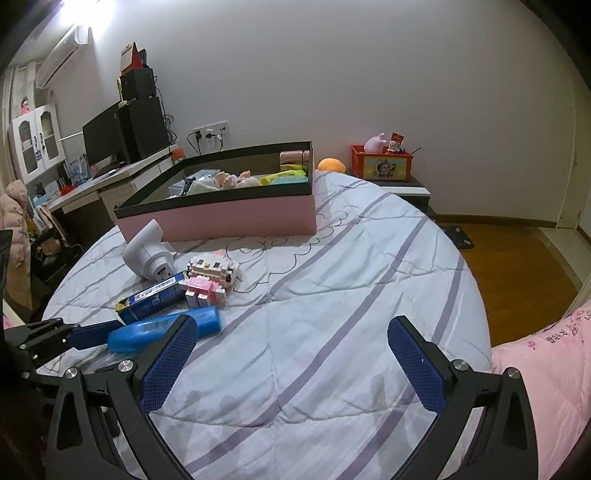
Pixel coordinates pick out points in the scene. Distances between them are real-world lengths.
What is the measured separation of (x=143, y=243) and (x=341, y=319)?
0.20 metres

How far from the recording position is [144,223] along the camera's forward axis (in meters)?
0.25

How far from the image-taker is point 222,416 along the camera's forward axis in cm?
10.3

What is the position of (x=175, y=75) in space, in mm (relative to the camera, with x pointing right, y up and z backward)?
(-727, 1115, -963)

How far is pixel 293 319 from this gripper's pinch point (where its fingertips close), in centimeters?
3.0

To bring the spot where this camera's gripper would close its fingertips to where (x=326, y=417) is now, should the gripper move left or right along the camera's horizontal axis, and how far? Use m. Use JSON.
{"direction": "right", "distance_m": 0.018}

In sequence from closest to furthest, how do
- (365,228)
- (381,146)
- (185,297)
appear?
(185,297) < (365,228) < (381,146)

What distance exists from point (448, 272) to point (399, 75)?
4.523ft

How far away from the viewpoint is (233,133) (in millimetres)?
1223

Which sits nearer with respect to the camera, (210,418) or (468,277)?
(210,418)

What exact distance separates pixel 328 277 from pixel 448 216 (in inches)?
67.57

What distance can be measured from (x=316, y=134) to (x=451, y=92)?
38.57 inches

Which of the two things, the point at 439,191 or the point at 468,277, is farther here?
the point at 439,191

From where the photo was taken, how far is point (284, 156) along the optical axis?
1.198ft

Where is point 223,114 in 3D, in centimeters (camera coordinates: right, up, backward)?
(-40.6, 83.5, -114.7)

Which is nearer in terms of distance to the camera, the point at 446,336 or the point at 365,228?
the point at 446,336

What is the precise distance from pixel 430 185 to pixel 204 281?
1.61 metres

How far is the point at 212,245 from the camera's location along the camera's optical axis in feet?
0.81

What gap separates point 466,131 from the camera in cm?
102.7

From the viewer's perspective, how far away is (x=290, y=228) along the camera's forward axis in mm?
242

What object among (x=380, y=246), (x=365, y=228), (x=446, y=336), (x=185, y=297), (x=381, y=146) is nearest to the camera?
(x=446, y=336)

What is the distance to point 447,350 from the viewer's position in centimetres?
11.4

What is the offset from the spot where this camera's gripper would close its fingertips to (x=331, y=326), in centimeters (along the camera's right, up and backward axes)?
(2.7, -1.3, -1.9)

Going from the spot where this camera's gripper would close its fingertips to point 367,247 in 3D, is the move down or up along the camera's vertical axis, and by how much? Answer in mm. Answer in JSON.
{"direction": "up", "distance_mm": 42}

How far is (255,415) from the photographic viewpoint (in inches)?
4.09

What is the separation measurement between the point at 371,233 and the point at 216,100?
135.0 centimetres

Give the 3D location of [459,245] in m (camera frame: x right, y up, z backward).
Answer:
(1.121, 0.053, -1.214)
